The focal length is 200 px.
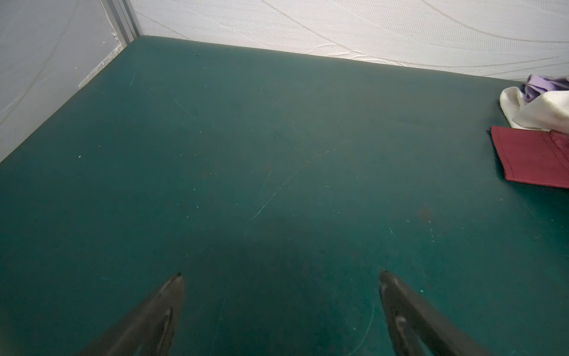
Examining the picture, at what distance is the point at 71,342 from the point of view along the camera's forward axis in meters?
0.123

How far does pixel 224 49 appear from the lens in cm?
34.1

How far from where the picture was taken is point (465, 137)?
0.865 feet

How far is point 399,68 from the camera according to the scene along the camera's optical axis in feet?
1.168

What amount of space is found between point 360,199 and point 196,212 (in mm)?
156

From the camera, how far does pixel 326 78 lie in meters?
0.317

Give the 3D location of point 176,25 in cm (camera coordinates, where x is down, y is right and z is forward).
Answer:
(-24.2, -18.5, 34.8)

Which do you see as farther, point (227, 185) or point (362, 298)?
point (227, 185)

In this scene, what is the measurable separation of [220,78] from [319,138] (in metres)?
0.172

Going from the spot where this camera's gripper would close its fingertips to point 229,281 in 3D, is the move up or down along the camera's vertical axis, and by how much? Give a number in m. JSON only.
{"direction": "down", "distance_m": 0.025}

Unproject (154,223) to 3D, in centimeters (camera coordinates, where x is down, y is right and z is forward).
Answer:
(3.9, -10.7, 16.7)

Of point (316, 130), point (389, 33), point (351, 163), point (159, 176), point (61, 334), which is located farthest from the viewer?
point (389, 33)

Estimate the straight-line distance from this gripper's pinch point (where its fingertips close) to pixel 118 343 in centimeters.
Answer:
6.0

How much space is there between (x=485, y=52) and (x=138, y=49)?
0.583m

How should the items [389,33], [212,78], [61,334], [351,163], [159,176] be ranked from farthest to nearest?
[389,33]
[212,78]
[351,163]
[159,176]
[61,334]

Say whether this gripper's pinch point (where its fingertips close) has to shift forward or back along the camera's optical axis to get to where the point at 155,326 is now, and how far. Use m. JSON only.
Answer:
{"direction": "back", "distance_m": 0.019}

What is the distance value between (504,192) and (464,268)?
0.115 m

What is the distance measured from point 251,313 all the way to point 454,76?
0.470m

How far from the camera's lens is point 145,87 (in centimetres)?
26.9

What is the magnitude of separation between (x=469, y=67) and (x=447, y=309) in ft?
1.337

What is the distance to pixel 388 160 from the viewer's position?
0.753 ft

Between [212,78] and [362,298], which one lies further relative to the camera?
[212,78]

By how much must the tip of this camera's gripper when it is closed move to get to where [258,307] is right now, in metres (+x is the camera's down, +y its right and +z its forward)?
(0.038, -0.016, 0.047)

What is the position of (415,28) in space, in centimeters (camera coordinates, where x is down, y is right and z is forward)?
(-21.8, 21.5, 31.8)

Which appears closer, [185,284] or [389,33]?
[185,284]

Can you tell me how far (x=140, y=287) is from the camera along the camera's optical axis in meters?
0.141

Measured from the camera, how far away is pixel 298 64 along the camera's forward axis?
335 mm
